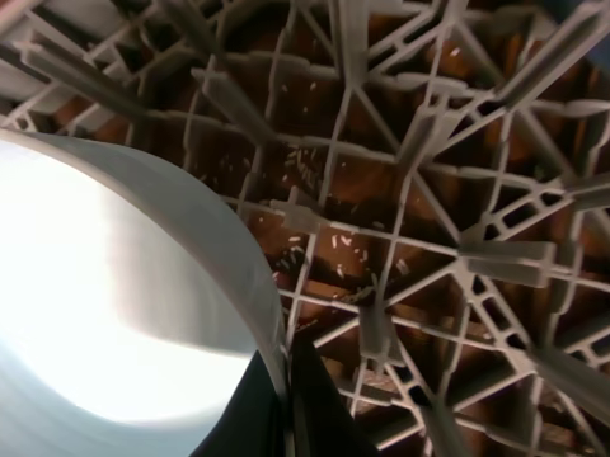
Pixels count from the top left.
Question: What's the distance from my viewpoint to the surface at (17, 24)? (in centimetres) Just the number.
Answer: 19.1

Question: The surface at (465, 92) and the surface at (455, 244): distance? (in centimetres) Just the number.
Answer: 7.1

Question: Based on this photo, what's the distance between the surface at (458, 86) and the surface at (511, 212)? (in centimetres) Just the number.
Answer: 6.3

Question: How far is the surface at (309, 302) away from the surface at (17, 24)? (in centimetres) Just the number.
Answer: 20.0

